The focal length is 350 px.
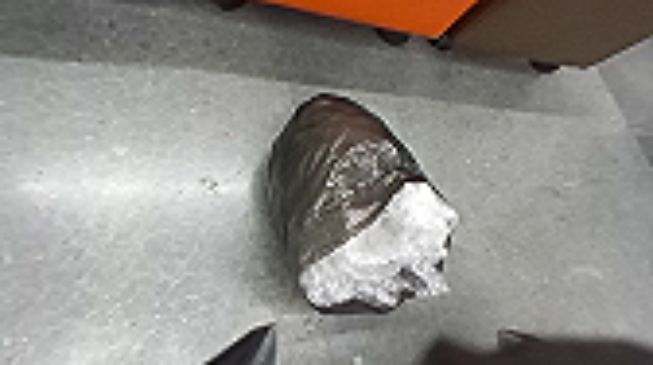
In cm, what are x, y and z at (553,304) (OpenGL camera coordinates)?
(60.8, -32.8, -94.2)

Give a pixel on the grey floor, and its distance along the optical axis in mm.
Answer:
(126, 203), 606 mm

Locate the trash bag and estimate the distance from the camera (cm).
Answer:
(336, 184), 50.2 cm

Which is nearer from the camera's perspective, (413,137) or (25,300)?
(25,300)

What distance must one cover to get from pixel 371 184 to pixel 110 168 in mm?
451

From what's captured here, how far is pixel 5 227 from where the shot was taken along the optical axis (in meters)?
0.53

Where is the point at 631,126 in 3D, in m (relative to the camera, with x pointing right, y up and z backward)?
(1.231, 0.228, -1.421)

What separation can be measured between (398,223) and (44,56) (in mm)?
671

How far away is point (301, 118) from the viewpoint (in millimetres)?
613

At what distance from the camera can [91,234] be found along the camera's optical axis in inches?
22.55

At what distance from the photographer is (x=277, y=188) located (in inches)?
23.24

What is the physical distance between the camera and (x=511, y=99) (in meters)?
1.14

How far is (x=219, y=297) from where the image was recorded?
24.37 inches

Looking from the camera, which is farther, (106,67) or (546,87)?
(546,87)

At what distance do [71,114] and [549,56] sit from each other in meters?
1.23

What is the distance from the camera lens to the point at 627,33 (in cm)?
98.5

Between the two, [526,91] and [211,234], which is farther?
[526,91]

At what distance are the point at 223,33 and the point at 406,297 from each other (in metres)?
0.67

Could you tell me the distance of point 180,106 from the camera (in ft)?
2.26
